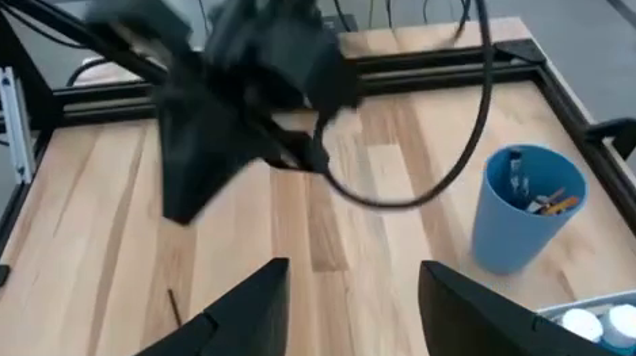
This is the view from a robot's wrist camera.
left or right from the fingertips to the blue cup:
Right.
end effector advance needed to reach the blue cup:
26.4 cm.
